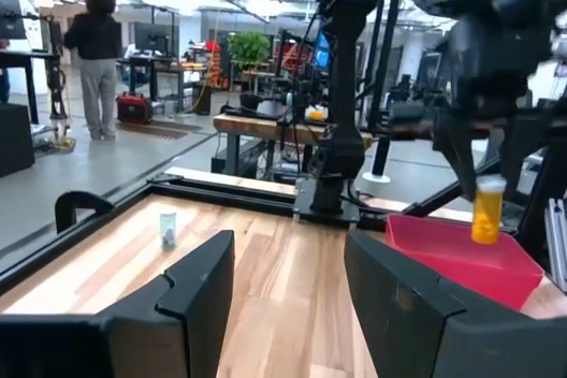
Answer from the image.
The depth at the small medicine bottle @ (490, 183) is 34 cm.
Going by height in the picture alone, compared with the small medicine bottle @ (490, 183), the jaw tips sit lower.
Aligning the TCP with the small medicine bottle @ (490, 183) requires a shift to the right.
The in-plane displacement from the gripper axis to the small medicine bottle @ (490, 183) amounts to 21 cm right and 6 cm down.
